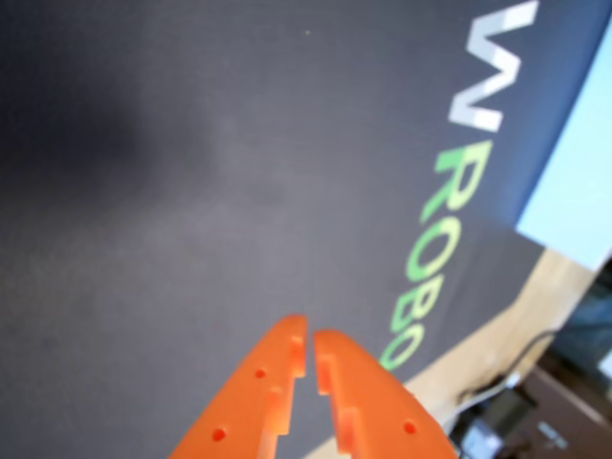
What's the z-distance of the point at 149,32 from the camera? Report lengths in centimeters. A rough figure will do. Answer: 9 centimeters.
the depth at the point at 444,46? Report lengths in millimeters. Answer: 156 millimeters.
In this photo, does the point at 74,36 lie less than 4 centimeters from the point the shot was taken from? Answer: No.
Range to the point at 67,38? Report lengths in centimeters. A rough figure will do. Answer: 8 centimeters.
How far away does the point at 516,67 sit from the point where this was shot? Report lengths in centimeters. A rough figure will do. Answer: 20 centimeters.
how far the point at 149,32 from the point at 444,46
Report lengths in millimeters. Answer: 175 millimeters.
